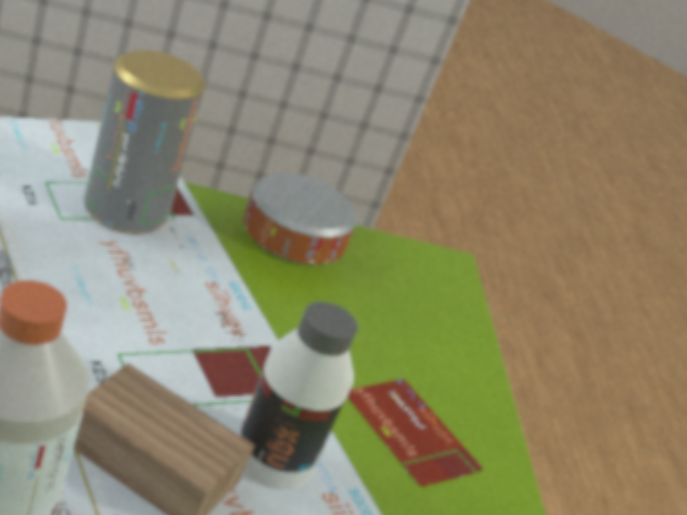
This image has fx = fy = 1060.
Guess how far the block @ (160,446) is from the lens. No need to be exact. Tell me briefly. Approximately 0.56 m.
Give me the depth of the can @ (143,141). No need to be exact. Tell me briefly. Approximately 0.73 m.
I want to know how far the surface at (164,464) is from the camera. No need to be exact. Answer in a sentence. It's about 0.55 m away.
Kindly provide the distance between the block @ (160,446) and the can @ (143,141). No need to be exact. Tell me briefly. About 0.25 m.
